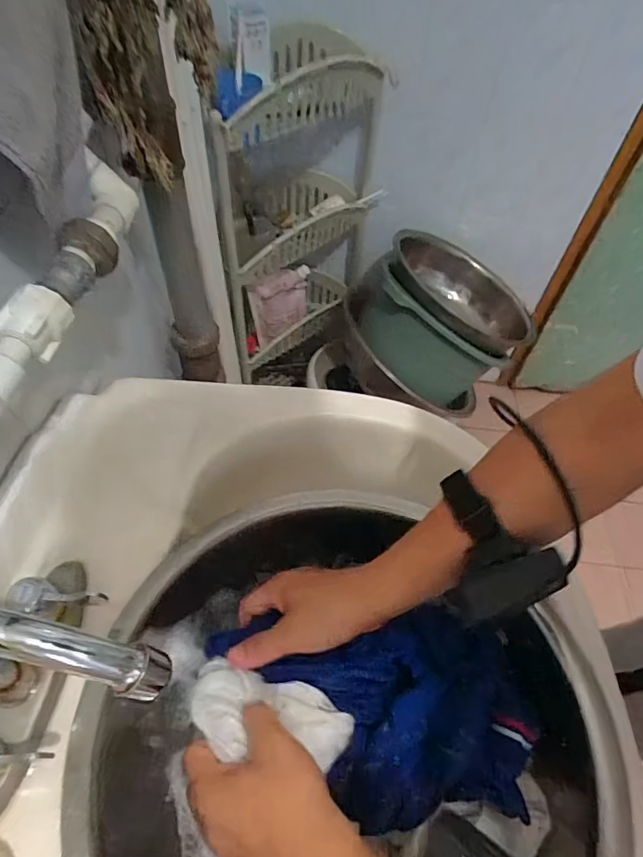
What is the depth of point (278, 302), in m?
1.177
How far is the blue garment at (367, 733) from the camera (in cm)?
37.5
